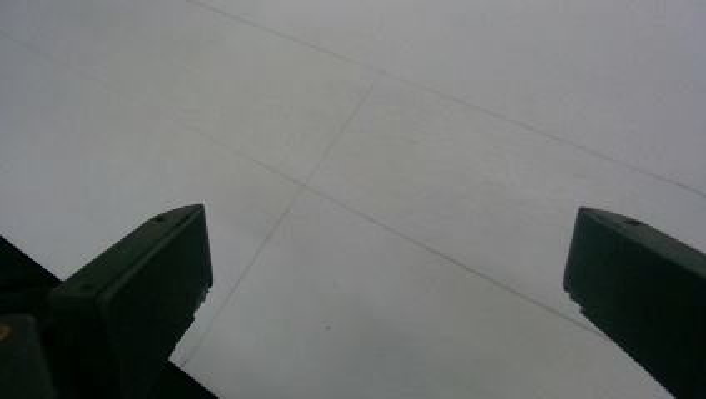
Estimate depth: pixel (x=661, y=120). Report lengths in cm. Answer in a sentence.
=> The distance between the lens and pixel (x=661, y=120) is 20.5 cm.
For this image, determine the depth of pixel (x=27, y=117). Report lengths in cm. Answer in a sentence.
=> Seen from the camera, pixel (x=27, y=117) lies at a depth of 24.1 cm.
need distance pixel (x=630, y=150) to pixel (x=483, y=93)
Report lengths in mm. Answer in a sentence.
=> Pixel (x=483, y=93) lies at a distance from pixel (x=630, y=150) of about 86 mm.
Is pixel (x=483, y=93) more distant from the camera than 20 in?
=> nope
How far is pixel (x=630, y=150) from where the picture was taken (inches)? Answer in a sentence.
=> The depth of pixel (x=630, y=150) is 7.8 in.
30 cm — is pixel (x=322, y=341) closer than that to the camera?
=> yep
